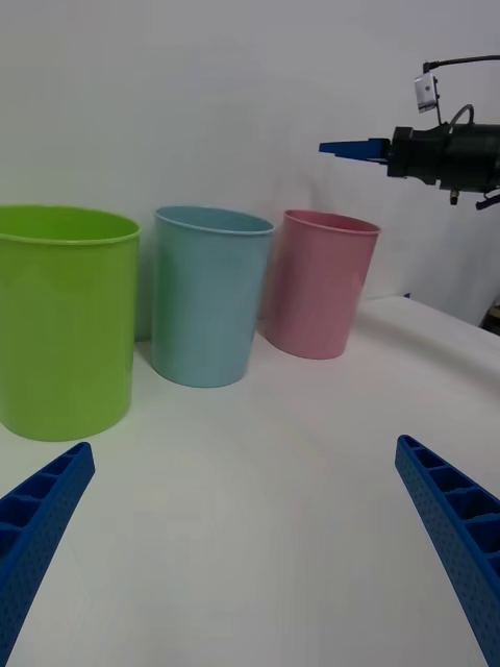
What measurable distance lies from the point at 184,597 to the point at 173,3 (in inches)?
23.30

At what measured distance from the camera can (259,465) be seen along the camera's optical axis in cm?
42.8

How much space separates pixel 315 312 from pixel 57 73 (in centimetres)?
43.3

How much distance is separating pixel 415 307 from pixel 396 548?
716 mm

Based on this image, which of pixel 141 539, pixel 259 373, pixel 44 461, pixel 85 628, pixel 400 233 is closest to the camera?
pixel 85 628

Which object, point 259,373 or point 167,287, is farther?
point 259,373

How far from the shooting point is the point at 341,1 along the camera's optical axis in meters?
0.58

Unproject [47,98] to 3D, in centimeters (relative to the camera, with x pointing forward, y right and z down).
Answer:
(43.6, -21.6, -25.5)

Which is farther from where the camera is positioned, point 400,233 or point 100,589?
point 400,233

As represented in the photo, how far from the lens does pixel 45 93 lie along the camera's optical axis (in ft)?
1.42

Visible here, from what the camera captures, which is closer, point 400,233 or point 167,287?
point 167,287

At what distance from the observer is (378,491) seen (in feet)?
1.36

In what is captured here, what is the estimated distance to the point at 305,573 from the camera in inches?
12.89

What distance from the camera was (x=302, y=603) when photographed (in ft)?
1.00

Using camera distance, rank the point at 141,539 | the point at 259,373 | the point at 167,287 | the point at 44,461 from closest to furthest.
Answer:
the point at 141,539 < the point at 44,461 < the point at 167,287 < the point at 259,373

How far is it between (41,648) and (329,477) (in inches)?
10.88

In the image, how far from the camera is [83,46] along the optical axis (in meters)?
0.43

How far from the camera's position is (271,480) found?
1.343 feet

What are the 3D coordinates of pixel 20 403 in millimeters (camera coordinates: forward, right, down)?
(395, -222, 66)

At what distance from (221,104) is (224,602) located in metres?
0.57

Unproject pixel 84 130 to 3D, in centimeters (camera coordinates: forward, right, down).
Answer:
(47.0, -18.9, -23.7)

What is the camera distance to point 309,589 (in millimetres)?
317

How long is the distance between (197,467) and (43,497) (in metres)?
0.30
